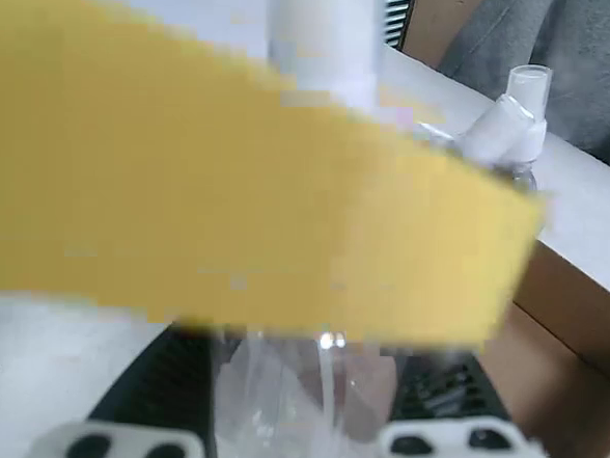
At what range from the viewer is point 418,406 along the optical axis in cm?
8.5

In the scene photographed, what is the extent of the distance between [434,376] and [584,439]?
0.194 m

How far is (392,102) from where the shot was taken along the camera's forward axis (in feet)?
1.535

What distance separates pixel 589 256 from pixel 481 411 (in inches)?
13.13

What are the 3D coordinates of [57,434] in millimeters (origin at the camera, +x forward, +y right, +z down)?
(75, -39, 32)

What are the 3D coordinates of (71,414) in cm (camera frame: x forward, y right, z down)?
(22.9, -11.1, 8.9)

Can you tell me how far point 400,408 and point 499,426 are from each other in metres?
0.017

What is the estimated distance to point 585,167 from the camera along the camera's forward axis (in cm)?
44.1

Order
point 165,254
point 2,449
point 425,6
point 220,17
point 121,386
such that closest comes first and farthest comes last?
point 165,254 < point 121,386 < point 2,449 < point 220,17 < point 425,6

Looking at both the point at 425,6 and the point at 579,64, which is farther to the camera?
the point at 425,6

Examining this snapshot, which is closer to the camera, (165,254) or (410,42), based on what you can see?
(165,254)

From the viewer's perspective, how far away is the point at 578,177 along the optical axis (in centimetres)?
42.8

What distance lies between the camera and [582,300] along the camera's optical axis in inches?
9.96

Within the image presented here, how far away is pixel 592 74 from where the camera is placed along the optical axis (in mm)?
412

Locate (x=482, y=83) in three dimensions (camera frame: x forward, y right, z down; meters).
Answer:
(0.495, 0.191, -0.156)

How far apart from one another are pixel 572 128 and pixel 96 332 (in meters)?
0.446

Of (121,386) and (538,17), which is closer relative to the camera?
(121,386)

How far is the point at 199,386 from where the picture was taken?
94 millimetres

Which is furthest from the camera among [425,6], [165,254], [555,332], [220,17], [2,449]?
[425,6]

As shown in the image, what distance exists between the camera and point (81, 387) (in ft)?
0.783

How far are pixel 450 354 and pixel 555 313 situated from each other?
209 mm

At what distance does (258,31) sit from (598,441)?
0.494m

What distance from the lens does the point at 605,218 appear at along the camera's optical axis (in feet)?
1.287
